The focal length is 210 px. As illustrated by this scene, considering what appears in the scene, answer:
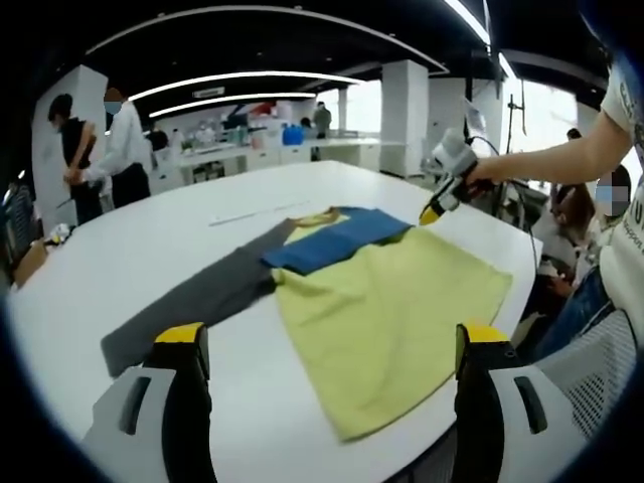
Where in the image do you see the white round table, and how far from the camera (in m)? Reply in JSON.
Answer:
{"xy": [151, 230], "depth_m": 0.455}

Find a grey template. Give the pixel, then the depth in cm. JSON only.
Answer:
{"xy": [191, 302], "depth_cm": 25.2}

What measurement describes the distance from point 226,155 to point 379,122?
157.99 inches

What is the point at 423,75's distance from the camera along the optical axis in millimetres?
3393

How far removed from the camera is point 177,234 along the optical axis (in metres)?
0.434

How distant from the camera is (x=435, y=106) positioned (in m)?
3.917

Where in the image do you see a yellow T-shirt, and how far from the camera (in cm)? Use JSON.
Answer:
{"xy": [392, 313], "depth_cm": 24.9}

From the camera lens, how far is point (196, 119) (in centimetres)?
462.5

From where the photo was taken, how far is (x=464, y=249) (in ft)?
1.243

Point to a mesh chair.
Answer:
(595, 362)

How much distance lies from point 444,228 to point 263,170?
901 mm

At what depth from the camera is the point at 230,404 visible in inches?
5.49

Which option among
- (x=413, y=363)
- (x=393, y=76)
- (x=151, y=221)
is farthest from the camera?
(x=393, y=76)

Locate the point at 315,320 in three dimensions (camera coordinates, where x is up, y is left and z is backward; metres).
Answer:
(-0.099, 0.019, -0.240)

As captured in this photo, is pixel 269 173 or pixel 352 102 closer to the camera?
pixel 269 173

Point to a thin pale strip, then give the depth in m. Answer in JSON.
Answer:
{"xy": [251, 214], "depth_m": 0.527}

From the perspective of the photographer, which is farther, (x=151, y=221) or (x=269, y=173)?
(x=269, y=173)

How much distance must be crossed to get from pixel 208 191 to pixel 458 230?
875 mm

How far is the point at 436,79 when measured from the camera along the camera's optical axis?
361.6 cm

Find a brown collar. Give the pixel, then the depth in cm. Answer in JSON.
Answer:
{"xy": [318, 216], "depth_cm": 49.3}

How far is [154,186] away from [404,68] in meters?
4.768

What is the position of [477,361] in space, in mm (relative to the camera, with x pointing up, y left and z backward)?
(-52, -61, -62)

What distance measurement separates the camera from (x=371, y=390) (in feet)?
0.528
